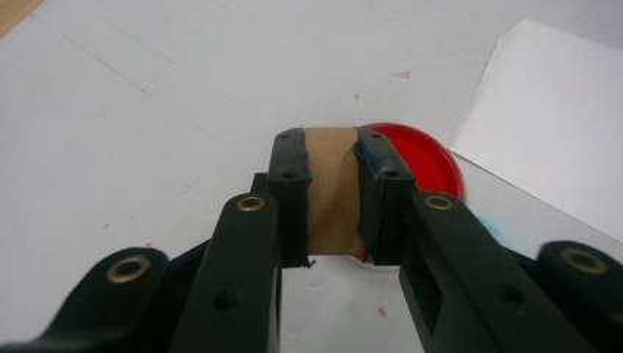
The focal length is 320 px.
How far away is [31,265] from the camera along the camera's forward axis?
191mm

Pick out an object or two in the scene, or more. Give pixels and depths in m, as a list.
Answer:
- small brown block [334,186]: 0.098 m

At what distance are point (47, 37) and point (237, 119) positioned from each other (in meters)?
0.193

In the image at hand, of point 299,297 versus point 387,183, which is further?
point 299,297

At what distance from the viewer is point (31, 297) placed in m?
0.184

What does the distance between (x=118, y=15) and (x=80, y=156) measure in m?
0.126

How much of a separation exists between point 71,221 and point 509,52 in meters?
0.294

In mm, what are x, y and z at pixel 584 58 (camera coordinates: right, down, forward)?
(164, -71, 190)

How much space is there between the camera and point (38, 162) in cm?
21.7

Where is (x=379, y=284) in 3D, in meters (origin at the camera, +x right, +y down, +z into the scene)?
(0.035, 0.055, 0.162)

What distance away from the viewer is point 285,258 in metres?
0.085

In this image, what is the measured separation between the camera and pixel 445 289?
0.060 metres

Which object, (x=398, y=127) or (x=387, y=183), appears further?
(x=398, y=127)

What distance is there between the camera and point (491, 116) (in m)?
0.185

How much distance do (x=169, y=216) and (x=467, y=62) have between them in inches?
8.17

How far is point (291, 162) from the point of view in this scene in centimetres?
8.7

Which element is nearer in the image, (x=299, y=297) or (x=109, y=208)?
(x=299, y=297)

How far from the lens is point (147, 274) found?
0.194ft
